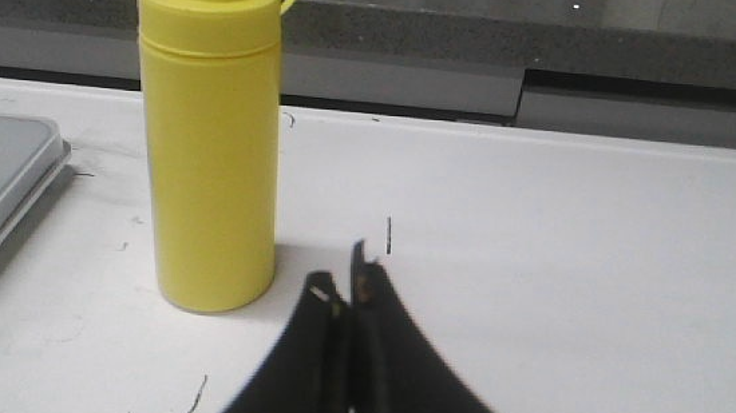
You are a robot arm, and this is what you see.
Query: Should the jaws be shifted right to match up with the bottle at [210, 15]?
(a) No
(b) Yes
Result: a
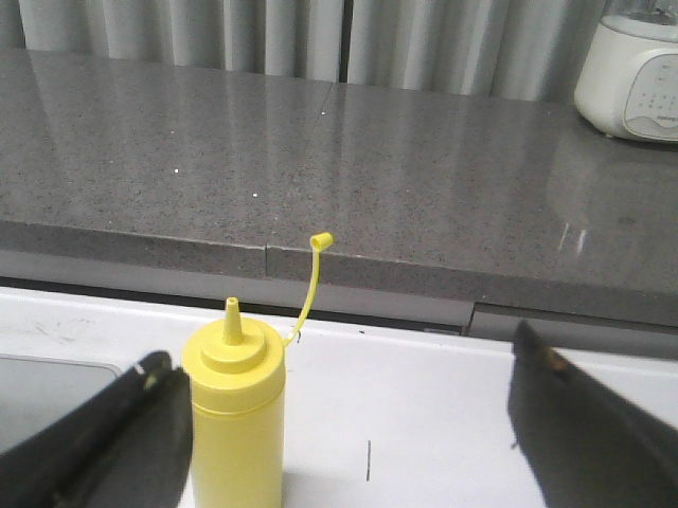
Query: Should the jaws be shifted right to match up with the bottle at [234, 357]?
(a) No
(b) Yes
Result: a
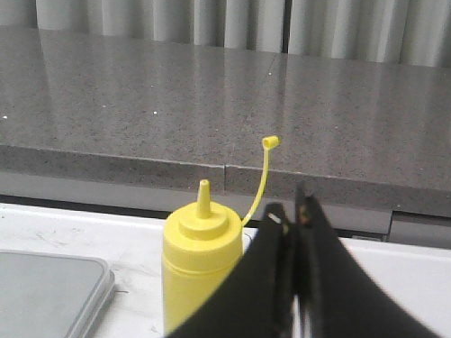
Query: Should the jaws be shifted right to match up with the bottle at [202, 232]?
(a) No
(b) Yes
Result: a
